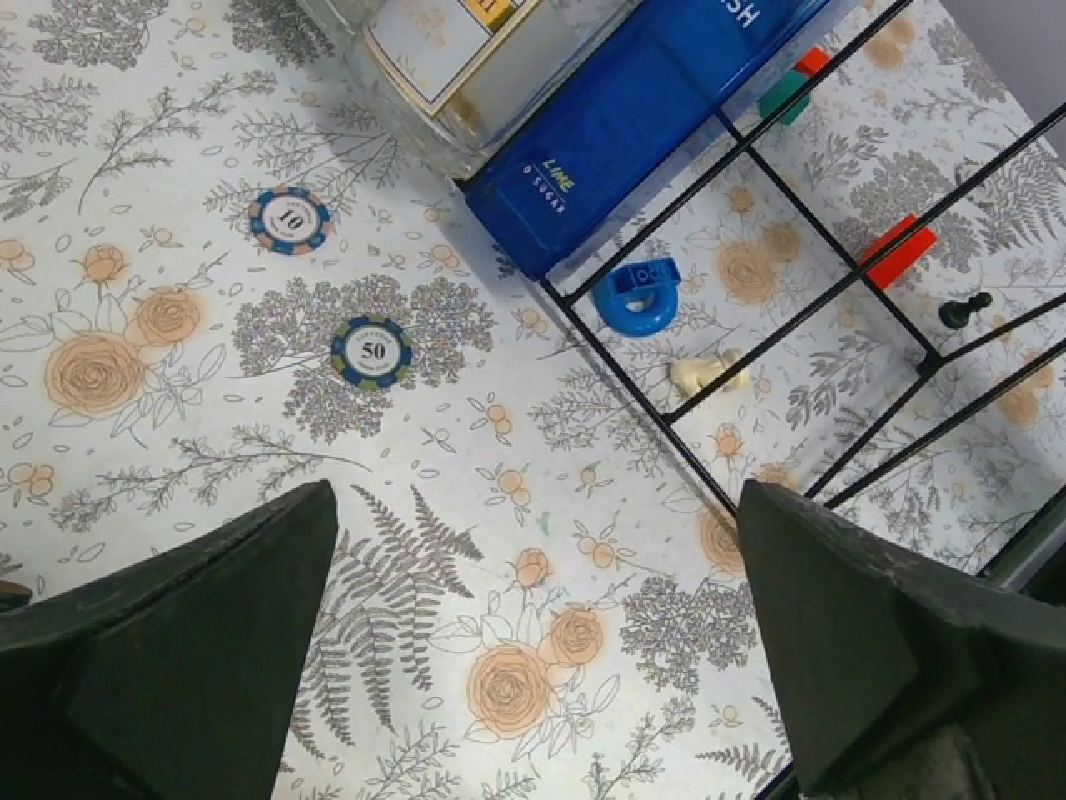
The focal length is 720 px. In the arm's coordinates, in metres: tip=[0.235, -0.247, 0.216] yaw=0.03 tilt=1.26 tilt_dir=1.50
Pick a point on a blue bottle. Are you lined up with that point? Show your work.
Blue bottle: pixel (625, 124)
Spot straight below the gripper: (404, 602)
Offset right in the picture ≈ 0.071 m
Offset up in the picture ≈ 0.206 m
Picture right, in the arm's axes = (cos(yaw), sin(yaw)) = (cos(0.03), sin(0.03)) = (1.000, 0.030)
Picture up, in the arm's axes = (-sin(yaw), cos(yaw)) = (-0.030, 1.000)
Move = offset right × picture right + offset up × picture up = 0.071 × (1.000, 0.030) + 0.206 × (-0.030, 1.000) = (0.065, 0.208) m
Target = tip + move = (0.235, -0.247) + (0.065, 0.208) = (0.300, -0.039) m
Length of the move = √(0.065² + 0.208²) = 0.218 m
Lined up (within 0.02 m)? 0.218 ≥ 0.02, so no
